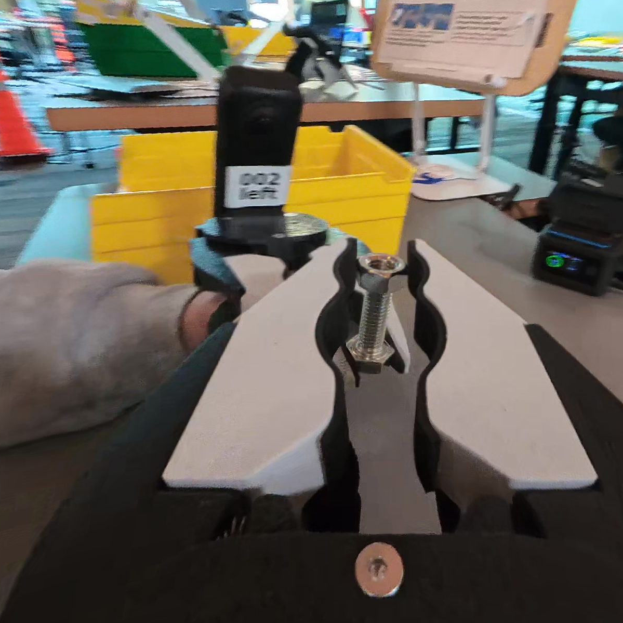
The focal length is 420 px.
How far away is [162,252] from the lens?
392 millimetres

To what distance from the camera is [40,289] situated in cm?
28.9

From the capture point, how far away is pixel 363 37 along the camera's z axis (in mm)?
4054

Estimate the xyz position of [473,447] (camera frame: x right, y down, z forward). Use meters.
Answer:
(0.027, 0.022, 0.067)

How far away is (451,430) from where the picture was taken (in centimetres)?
7.0

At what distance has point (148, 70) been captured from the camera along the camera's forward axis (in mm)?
1002

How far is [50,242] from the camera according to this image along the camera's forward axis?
52.8 cm

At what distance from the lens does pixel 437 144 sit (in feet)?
11.00

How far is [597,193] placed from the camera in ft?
1.22

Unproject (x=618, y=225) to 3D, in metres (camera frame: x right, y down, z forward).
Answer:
(0.309, -0.087, 0.368)

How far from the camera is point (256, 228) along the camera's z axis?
0.809ft

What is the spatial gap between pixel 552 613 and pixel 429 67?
71.3cm

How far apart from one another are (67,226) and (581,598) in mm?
622

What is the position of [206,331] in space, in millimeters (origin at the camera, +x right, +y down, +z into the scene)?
(-56, 9, 253)
